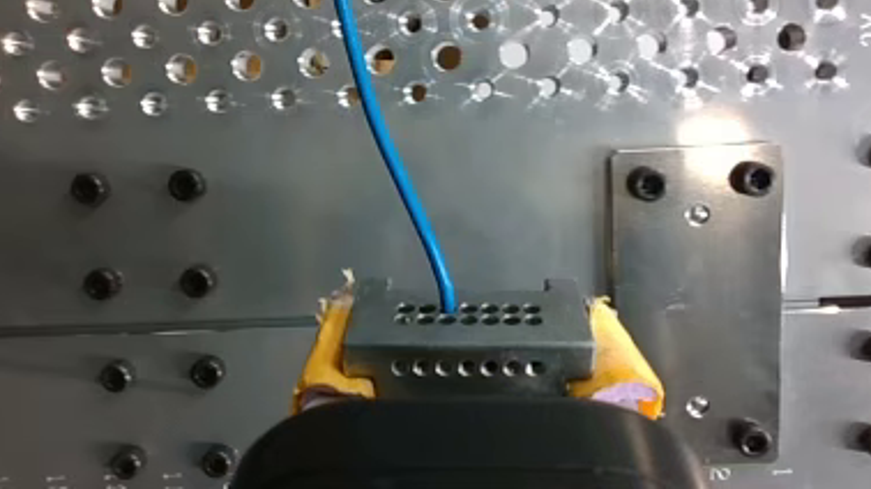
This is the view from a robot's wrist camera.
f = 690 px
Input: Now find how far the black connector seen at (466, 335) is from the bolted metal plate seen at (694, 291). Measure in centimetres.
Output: about 12.1 cm
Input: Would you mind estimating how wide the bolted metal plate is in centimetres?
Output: about 5.0 cm
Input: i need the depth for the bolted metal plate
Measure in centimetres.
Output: about 21.2 cm
